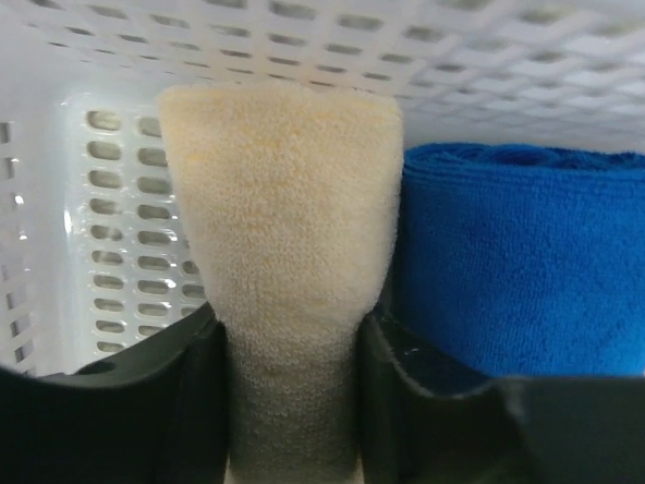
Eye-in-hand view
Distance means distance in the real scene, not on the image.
Between the spot at pixel x=130, y=213 and the spot at pixel x=22, y=423, the distance is 112mm.
A straight line from the spot at pixel x=61, y=368 to the spot at pixel x=214, y=249 would be 109mm long.
Going straight from the spot at pixel x=96, y=378 to the spot at pixel x=416, y=473 covers 49mm.
Measured from the camera, the spot at pixel x=96, y=378 is 63mm away.
The depth of the spot at pixel x=116, y=340 is 160mm.
